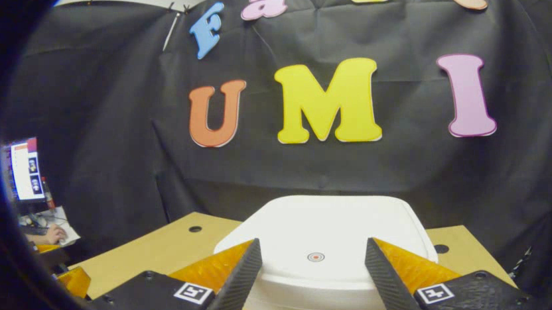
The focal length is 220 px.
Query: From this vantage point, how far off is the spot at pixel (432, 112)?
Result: 492 mm
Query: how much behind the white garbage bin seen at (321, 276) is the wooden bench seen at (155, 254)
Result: 438 mm
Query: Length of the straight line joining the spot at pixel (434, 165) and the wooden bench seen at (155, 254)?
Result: 977 mm
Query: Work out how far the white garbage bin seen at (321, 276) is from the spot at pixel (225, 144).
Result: 779 mm
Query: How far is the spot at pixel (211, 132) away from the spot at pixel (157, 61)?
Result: 654 mm
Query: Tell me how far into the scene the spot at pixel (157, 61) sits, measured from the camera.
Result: 962 mm
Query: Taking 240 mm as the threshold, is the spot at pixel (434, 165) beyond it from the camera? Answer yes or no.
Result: yes
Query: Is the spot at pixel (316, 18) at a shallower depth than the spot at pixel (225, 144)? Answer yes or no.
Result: yes
